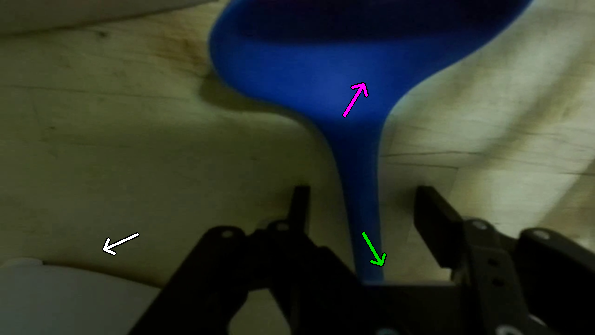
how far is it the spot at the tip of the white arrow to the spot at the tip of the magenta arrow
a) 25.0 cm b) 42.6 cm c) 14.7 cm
c
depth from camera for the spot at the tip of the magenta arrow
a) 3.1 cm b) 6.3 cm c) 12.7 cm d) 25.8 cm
c
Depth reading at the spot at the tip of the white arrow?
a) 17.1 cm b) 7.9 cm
a
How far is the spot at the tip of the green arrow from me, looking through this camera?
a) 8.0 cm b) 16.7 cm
b
